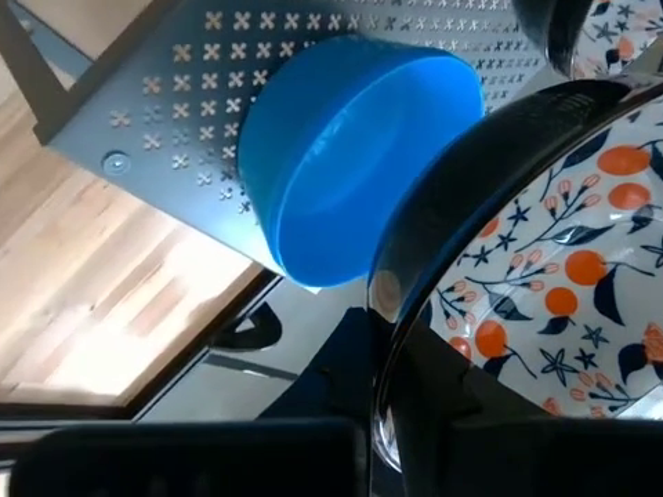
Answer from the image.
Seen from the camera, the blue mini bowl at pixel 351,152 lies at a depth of 242 millimeters.
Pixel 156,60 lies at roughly 158 millimeters from the camera.
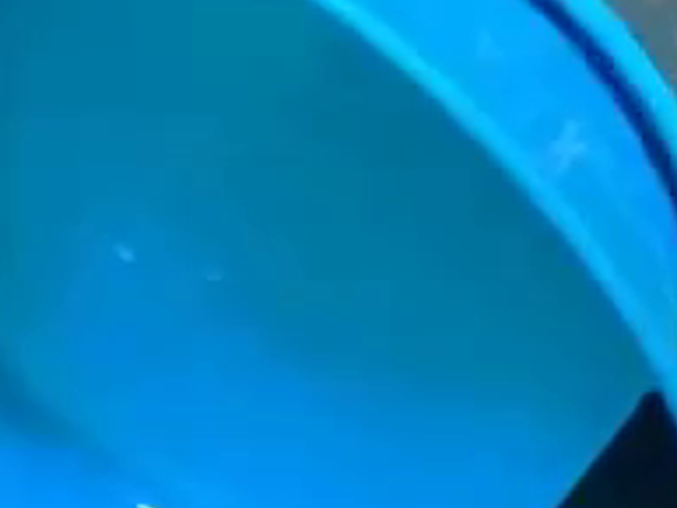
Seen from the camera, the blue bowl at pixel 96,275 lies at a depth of 149 millimeters.
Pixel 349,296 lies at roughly 140 millimeters from the camera.
